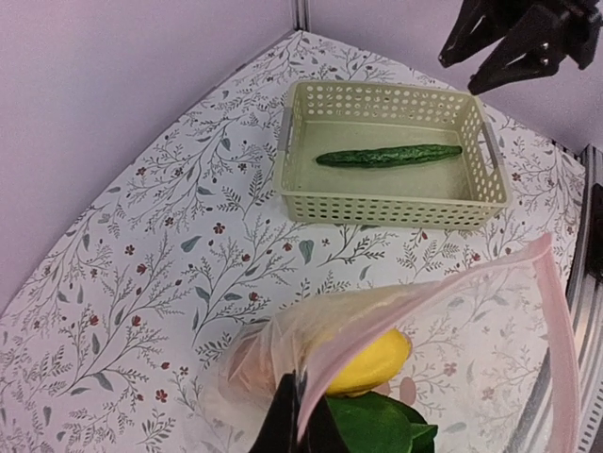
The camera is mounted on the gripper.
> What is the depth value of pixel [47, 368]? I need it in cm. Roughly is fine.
34 cm
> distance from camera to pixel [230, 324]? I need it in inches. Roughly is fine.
15 in
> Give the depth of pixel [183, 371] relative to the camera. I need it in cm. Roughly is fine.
35 cm
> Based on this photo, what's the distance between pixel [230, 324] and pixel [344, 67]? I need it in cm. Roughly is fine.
52 cm
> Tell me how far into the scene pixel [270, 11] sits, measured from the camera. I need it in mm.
614 mm
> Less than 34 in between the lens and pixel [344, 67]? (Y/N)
Y
